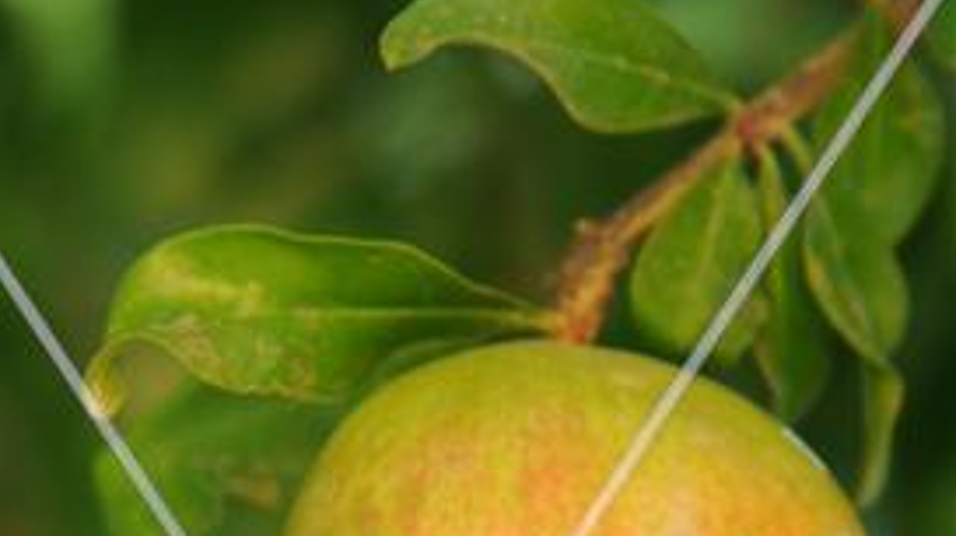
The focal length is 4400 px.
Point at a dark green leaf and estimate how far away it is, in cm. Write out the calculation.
Location: (295, 310)
Opposite edges: (110, 317), (551, 313)
Apparent size = √((551 - 110)² + (317 - 313)²) = 441 px
Real size ≈ 5.7 cm
Depth = focal length · real size / apparent size = 4400 · 5.7 / 441 = 56.9 cm
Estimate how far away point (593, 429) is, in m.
0.541
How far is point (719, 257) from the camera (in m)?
0.586
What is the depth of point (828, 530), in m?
0.551
